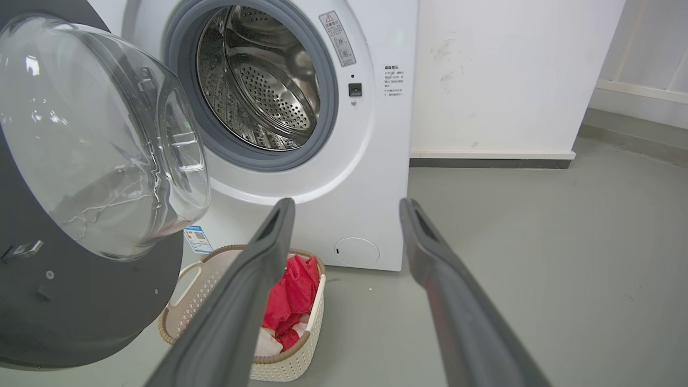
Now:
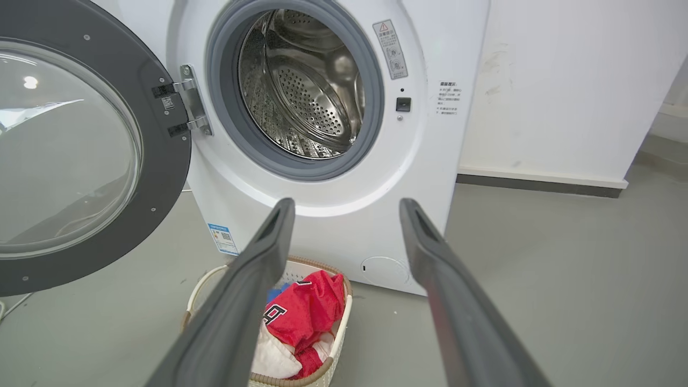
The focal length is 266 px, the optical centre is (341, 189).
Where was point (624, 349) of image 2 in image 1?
[577, 299]
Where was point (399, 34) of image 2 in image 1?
[343, 23]
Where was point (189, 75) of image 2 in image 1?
[147, 75]
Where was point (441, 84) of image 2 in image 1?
[385, 67]
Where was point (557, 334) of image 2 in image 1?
[516, 292]
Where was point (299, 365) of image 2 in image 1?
[279, 346]
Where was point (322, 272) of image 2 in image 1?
[296, 257]
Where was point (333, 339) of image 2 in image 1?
[309, 316]
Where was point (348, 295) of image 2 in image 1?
[322, 275]
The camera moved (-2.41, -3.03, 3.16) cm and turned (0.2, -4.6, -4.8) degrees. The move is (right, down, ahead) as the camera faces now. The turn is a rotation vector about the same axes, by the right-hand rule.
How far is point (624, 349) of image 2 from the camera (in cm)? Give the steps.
In image 1: (577, 299)
Lens distortion: too large to triangulate
Depth by eye ≈ 52.2 cm
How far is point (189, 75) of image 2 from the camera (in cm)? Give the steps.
In image 1: (147, 75)
Lens distortion: small
With the camera's turn undone = (147, 75) rotated by (-0.2, 4.6, 4.8) degrees = (188, 68)
Disparity in y = 68 − 75 = -7 px, too small to triangulate
Depth by eye ≈ 50.9 cm
